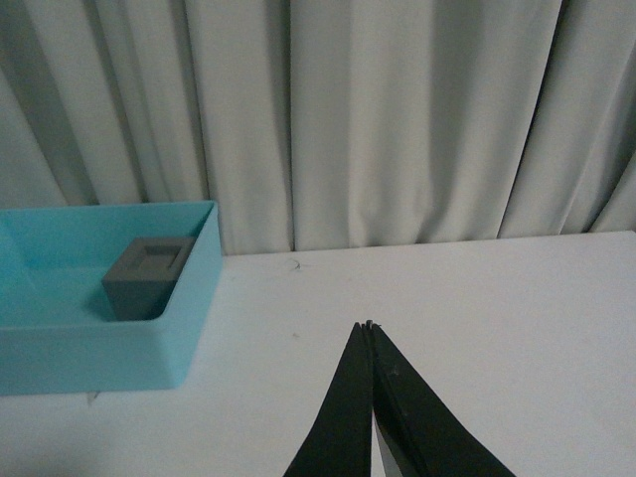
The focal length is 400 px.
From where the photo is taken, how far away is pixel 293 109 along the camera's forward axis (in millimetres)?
475

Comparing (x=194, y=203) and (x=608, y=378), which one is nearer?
(x=608, y=378)

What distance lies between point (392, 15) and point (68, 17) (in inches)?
13.46

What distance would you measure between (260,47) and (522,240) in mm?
470

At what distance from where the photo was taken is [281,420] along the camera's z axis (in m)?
0.37

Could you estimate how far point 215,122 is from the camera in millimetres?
479

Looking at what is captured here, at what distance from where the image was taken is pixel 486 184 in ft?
1.81

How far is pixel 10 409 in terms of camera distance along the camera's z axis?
0.39 meters

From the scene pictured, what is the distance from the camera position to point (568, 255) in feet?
1.89

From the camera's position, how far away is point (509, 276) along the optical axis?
541 mm

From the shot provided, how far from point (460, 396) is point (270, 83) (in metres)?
0.40

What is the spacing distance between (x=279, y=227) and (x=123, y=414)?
310 mm

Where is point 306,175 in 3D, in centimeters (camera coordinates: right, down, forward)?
(-1.6, -9.0, 52.8)

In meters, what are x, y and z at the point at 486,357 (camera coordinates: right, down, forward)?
(0.182, 0.124, 0.428)

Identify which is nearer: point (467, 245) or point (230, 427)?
point (230, 427)

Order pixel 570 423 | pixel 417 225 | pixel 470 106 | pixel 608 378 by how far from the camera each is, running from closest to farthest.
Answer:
1. pixel 570 423
2. pixel 608 378
3. pixel 470 106
4. pixel 417 225

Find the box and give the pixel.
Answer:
(99, 349)

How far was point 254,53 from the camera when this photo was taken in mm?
447
